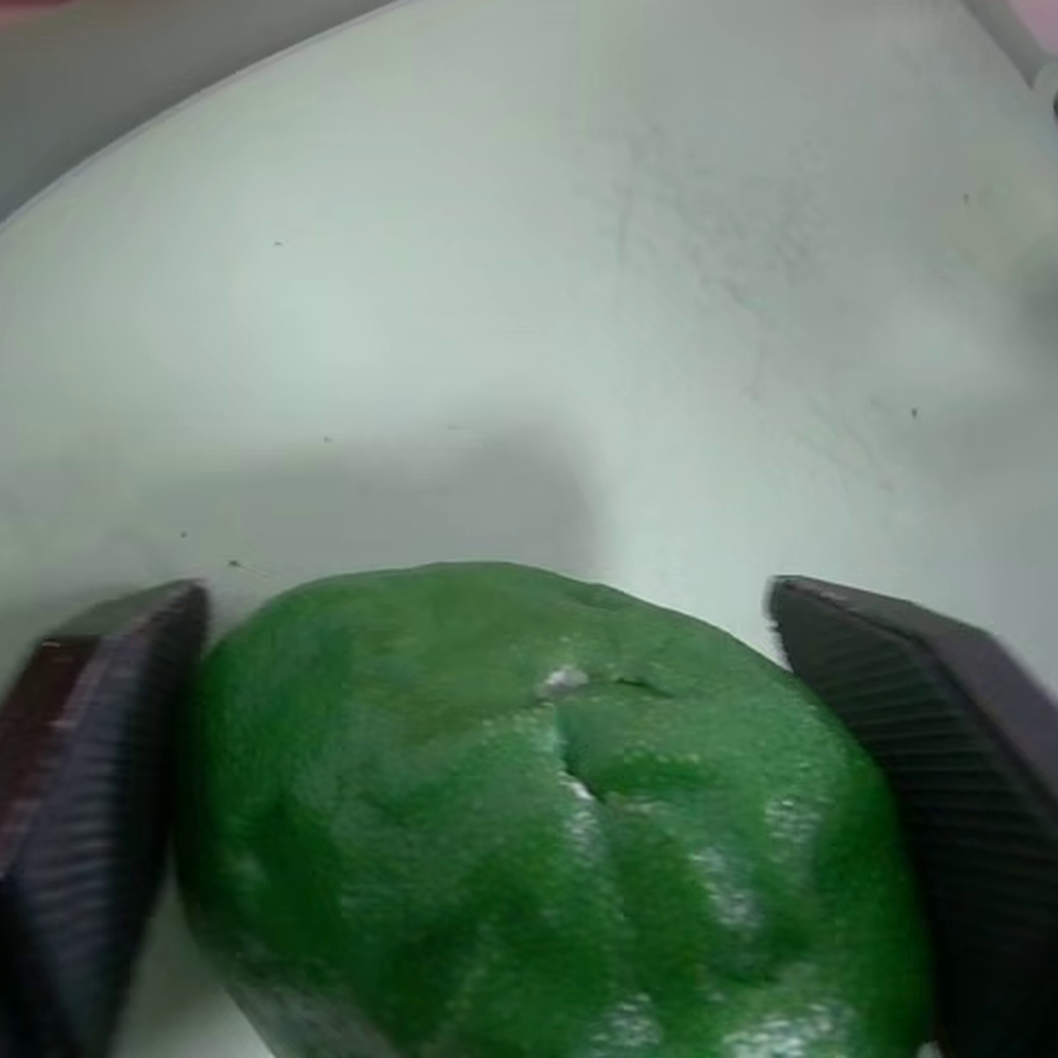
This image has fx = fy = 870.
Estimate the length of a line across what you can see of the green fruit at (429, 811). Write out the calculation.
True span: about 5.9 cm
Endpoints: (181, 811), (891, 811)
Apparent span = 891 - 181 = 710 px
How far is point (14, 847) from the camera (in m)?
0.06
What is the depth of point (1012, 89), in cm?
22.9
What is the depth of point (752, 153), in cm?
17.7
